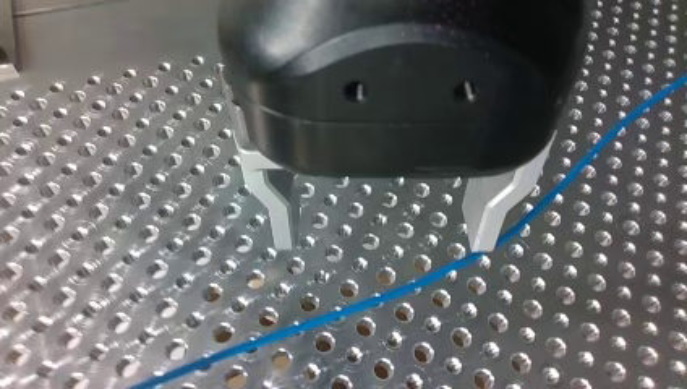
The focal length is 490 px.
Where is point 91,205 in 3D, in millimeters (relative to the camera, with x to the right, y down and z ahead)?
(-127, -2, 244)

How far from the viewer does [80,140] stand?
0.26 metres

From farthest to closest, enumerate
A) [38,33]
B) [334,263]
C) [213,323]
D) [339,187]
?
[38,33] → [339,187] → [334,263] → [213,323]

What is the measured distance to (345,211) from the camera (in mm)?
257

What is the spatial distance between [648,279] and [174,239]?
241 millimetres

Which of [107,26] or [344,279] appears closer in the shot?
[344,279]

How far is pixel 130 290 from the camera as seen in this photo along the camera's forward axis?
0.733ft

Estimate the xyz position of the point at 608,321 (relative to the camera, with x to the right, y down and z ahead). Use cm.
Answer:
(12.6, 5.4, 24.1)

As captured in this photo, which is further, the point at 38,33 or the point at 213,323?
the point at 38,33

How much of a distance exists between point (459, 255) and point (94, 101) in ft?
0.72

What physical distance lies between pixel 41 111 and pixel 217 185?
0.11 m

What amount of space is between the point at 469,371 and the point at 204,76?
0.22 meters

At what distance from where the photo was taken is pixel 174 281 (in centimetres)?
22.8

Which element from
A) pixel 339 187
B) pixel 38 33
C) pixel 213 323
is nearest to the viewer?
pixel 213 323

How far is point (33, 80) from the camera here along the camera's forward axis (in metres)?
0.28

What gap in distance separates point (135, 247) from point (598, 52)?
32.5cm

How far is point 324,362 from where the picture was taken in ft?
0.71

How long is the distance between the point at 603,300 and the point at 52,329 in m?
0.26

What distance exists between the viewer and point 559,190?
0.910 feet

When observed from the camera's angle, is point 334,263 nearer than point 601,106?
Yes

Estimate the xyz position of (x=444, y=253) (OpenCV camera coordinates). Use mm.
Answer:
(49, 22, 250)

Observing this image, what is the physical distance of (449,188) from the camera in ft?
0.89

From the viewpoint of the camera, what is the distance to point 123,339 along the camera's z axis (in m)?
0.21
